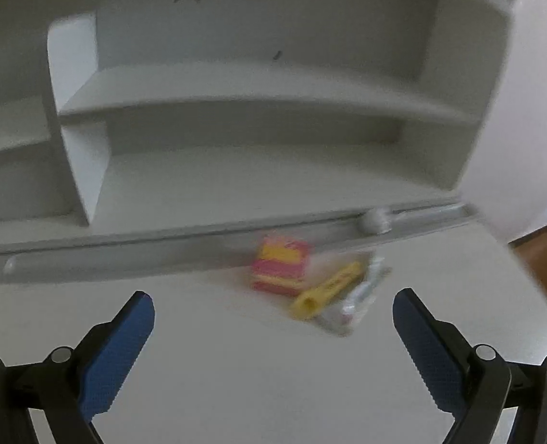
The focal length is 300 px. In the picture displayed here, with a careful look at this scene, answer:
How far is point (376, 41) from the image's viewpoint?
0.344m

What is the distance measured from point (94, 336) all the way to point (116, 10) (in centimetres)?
33.8

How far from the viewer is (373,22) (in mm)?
323

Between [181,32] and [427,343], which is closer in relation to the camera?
[427,343]

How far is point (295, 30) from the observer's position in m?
0.313

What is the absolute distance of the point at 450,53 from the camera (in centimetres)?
32.3

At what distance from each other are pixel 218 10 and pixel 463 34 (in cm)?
33.6

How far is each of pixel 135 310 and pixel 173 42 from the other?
1.032 feet

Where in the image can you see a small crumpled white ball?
[376, 221]

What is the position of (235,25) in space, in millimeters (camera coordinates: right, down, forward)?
(-44, -232, 291)

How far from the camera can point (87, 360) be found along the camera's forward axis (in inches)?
2.51

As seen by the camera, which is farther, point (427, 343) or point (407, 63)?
point (407, 63)

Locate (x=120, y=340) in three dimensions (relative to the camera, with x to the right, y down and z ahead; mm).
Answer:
(-49, 38, 80)

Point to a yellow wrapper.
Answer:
(326,292)

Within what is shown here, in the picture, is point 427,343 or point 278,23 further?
point 278,23

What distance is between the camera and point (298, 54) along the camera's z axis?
13.32 inches

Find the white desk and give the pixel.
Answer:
(245,402)

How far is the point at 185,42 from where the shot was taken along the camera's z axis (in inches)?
11.37

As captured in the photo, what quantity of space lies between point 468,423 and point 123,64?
402 mm

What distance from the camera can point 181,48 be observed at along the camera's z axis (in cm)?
29.3

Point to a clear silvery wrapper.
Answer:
[358,299]
